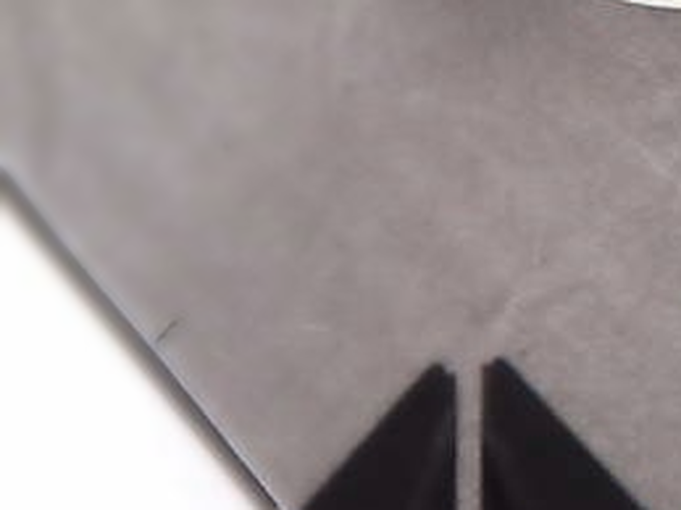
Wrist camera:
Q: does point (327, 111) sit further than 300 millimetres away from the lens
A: yes
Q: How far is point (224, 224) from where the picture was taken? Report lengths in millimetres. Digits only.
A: 376
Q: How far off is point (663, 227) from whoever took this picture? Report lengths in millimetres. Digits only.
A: 321
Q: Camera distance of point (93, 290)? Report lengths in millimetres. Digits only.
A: 394
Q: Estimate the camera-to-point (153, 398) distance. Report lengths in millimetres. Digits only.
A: 375
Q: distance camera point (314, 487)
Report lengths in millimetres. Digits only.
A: 351
